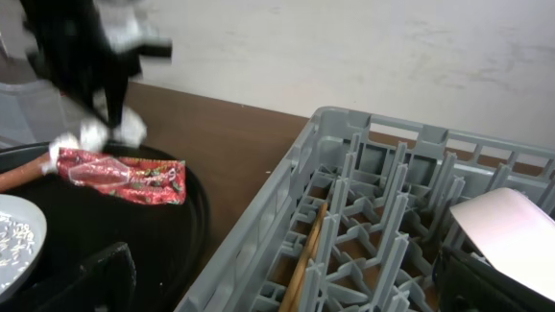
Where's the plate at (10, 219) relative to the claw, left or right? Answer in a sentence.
I'm going with left.
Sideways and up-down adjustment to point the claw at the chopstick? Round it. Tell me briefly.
Just 1 cm to the right and 15 cm down.
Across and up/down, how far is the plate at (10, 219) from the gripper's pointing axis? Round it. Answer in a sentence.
The sideways and vertical offset from the gripper's axis to the plate at (10, 219) is 28 cm to the left and 13 cm down.
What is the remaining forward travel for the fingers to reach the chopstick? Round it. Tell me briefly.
11 cm from the fingertips.
